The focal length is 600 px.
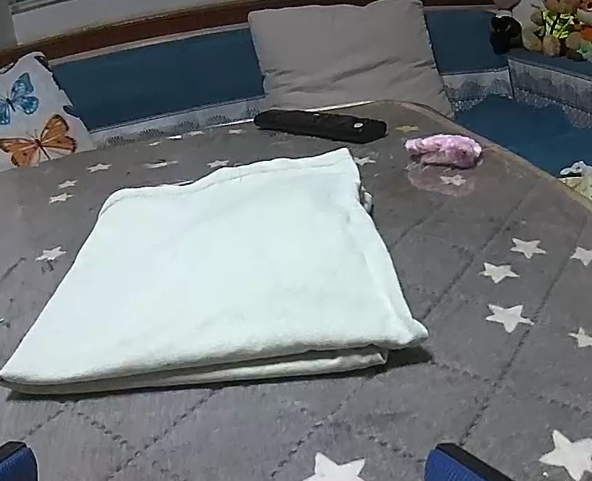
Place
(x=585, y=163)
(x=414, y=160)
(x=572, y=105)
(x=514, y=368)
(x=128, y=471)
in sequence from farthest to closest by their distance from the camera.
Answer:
(x=572, y=105) > (x=585, y=163) > (x=414, y=160) > (x=514, y=368) > (x=128, y=471)

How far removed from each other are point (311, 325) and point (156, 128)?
5.893 feet

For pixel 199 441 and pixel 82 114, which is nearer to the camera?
pixel 199 441

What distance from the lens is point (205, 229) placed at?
343 millimetres

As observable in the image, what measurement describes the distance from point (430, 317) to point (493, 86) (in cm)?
196.3

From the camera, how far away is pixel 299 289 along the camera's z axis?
272 millimetres

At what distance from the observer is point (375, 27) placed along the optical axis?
1.873 metres

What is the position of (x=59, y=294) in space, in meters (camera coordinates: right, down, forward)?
(-0.132, 0.029, 0.319)

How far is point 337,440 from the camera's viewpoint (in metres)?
0.214

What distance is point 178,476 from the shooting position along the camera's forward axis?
0.205 meters

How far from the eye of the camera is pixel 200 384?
25.5 centimetres

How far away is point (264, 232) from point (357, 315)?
0.279 ft

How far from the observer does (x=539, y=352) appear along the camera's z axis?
0.821 feet

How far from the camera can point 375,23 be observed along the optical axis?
6.146 feet

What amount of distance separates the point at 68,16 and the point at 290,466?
261.3 cm

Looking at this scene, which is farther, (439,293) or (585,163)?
(585,163)

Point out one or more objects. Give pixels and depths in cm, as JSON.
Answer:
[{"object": "plain grey cushion", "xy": [352, 59], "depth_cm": 186.4}, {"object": "butterfly pillow", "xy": [13, 132], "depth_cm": 163.4}]

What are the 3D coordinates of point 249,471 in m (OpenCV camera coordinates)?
(-0.016, 0.082, 0.204)
